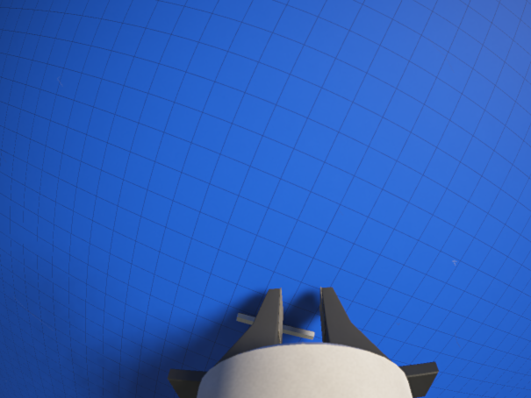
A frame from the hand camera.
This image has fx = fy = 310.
**Advance the TCP 0.01 metres along its approach direction: would it remain short of pixel <132, 139>?**
yes

**left or right to line up w/ pixel <132, 139>?**
Left!

**Say whether the arm needs to shift left or right to align with pixel <140, 6>.**
Left!

**Report the depth value at the driver bit. I need it in m. Round it.**
I'd say 0.18 metres.

**How far must the arm move sideways so the gripper is aligned with pixel <406, 138>, in m? Round it.**
0.05 metres to the right, roughly.

**If the end effector travels 0.06 metres straight along where it's pointed, does it stop short of pixel <140, 6>?**
no

